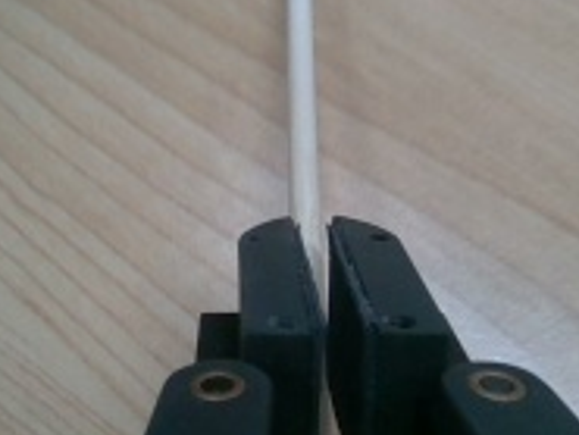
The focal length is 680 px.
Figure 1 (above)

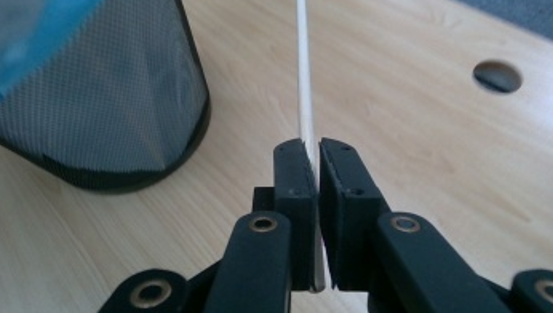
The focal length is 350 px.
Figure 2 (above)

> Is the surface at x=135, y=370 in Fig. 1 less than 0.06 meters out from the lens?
No
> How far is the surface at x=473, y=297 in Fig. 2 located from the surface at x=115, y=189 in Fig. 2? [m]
0.354
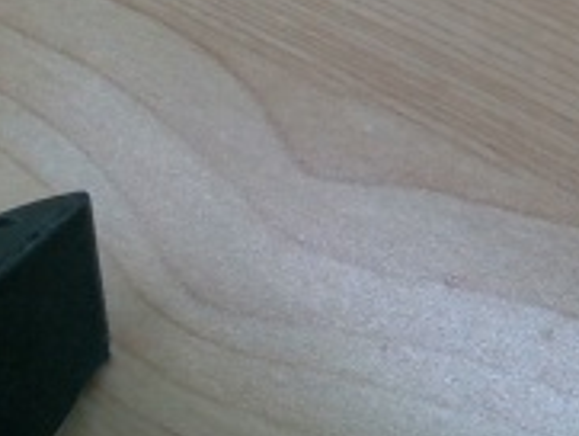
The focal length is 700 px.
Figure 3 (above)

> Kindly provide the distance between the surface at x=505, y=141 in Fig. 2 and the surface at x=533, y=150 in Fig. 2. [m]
0.024
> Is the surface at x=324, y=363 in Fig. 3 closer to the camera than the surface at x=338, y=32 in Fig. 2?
Yes
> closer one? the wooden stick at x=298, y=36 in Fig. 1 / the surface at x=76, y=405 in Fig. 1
surface at x=76, y=405 in Fig. 1
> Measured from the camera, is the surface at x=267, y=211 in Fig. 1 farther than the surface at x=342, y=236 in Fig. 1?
Yes
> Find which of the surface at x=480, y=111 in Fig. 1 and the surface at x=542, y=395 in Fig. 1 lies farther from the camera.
surface at x=480, y=111 in Fig. 1
